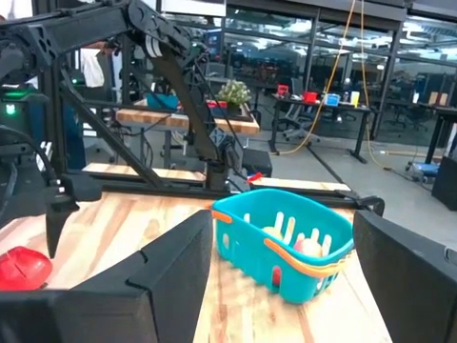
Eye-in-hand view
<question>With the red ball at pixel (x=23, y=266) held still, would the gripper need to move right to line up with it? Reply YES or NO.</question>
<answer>NO.</answer>
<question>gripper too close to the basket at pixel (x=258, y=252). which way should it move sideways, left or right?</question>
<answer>Right.</answer>
